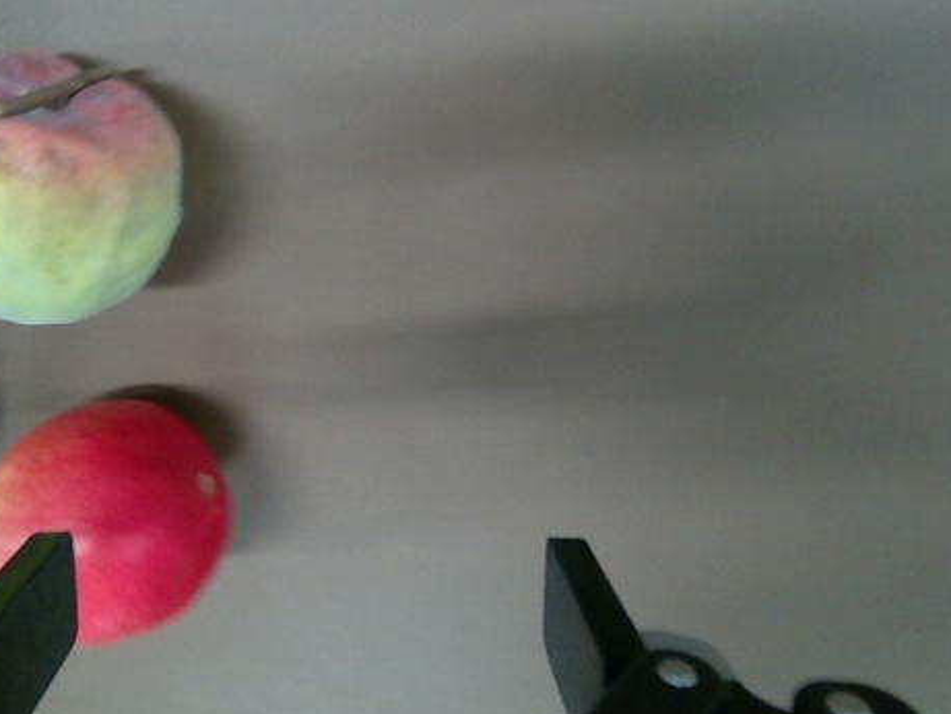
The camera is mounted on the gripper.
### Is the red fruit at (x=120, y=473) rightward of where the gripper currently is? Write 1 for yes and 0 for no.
0

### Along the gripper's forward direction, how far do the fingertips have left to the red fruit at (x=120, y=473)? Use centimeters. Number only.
8.0

